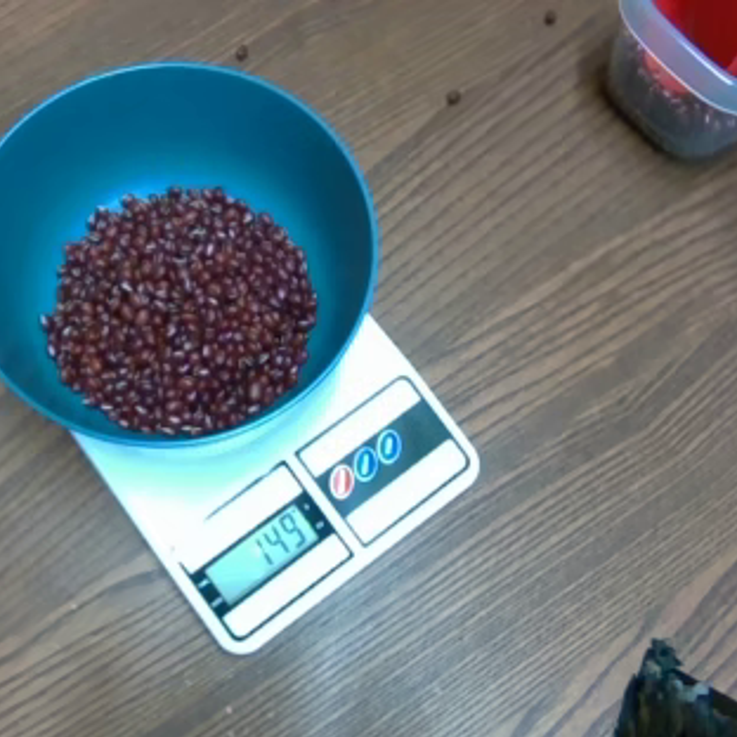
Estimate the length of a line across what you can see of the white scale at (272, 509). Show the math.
Physical span ≈ 15.1 cm
Edges: (154, 552), (414, 371)
Apparent span = √((414 - 154)² + (552 - 371)²) = 317 px
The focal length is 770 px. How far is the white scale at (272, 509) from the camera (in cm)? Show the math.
Depth = focal length · physical span / apparent span = 770 · 15.1 / 317 = 36.7 cm
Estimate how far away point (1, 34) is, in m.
0.450
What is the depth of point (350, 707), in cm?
35.5
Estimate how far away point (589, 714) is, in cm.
35.5
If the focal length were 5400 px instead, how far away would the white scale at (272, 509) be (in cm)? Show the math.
Depth = focal length · physical span / apparent span = 5400 · 15.1 / 317 = 257.2 cm
